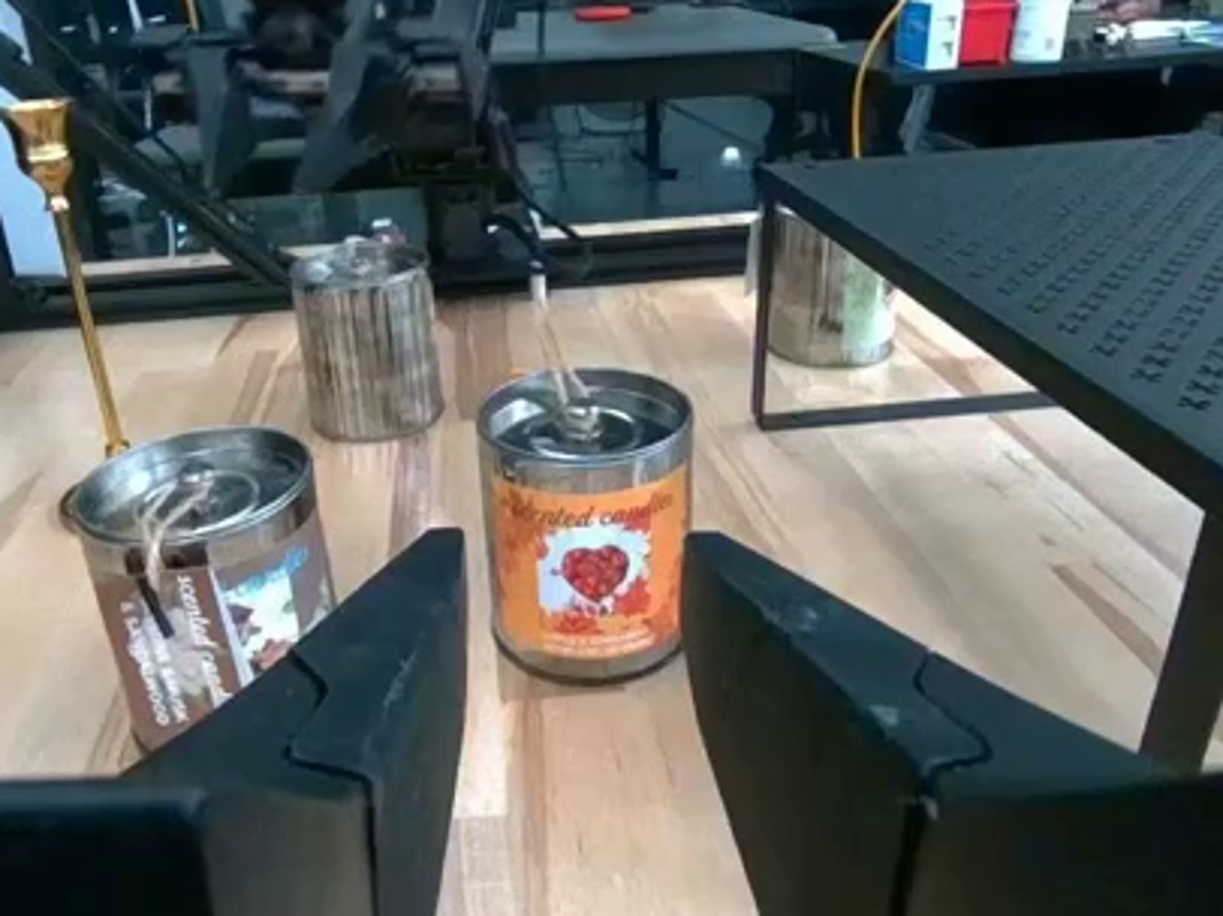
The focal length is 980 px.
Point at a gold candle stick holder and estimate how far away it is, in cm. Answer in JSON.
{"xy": [40, 116], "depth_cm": 40.7}
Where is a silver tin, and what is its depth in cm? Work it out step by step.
Location: (362, 287)
Edge pixels: (357, 241), (376, 439)
Apparent size = sqrt((376 - 357)^2 + (439 - 241)^2) = 199 px
Physical size ≈ 11.0 cm
Distance = focal length * physical size / apparent size = 980 * 11.0 / 199 = 54.2 cm
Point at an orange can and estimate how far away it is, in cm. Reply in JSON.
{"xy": [588, 459], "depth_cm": 31.3}
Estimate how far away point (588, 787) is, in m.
0.306
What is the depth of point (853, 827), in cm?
6.7
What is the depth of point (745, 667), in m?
0.085
